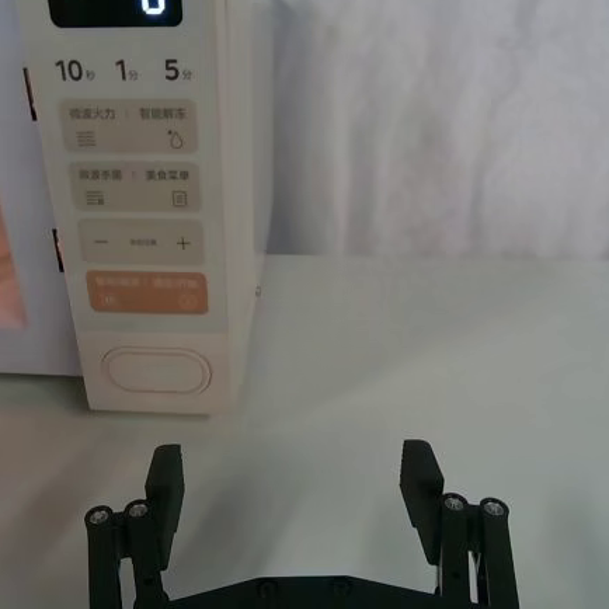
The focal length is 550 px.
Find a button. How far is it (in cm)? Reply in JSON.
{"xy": [156, 372], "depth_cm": 29.0}
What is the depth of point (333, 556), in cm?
24.0
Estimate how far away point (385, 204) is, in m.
0.58
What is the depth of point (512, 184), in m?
0.56
